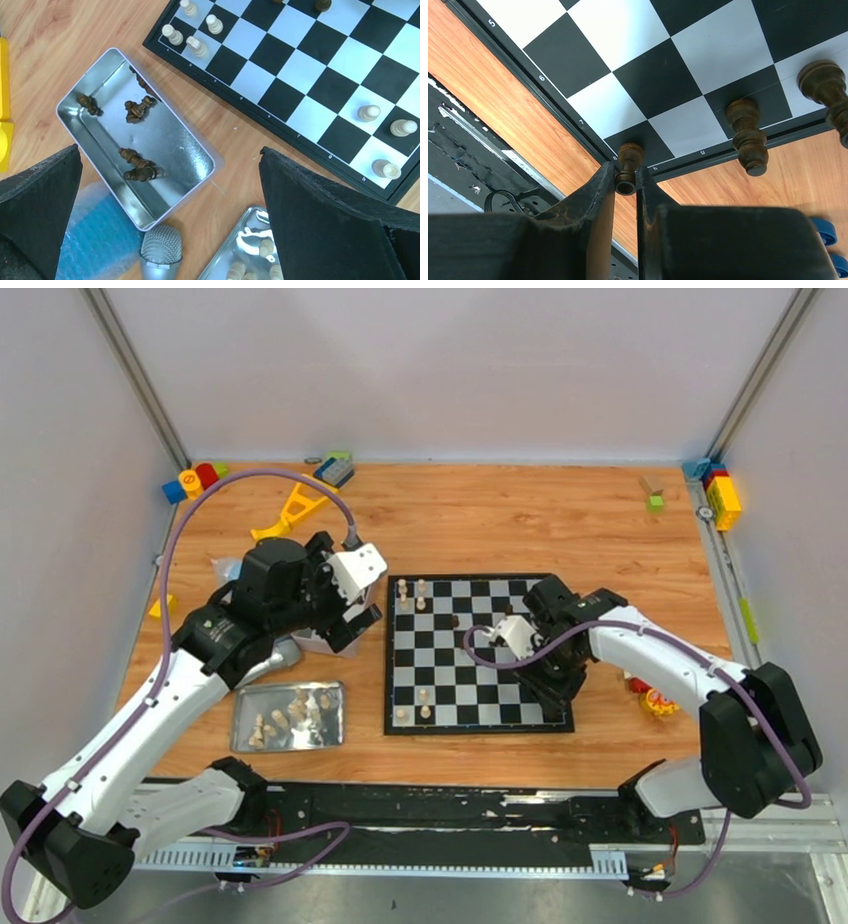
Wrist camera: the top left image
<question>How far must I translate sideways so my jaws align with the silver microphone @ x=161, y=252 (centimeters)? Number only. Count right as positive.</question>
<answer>-1.1</answer>
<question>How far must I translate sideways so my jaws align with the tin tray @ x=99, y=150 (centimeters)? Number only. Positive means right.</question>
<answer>-9.5</answer>
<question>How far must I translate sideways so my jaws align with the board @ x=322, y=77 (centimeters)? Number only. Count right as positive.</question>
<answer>+15.3</answer>
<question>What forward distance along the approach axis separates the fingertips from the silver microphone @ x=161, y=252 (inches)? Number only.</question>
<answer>0.6</answer>
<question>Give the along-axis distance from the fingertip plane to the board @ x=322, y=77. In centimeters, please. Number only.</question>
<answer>14.9</answer>
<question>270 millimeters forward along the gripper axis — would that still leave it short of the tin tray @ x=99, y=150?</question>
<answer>No</answer>
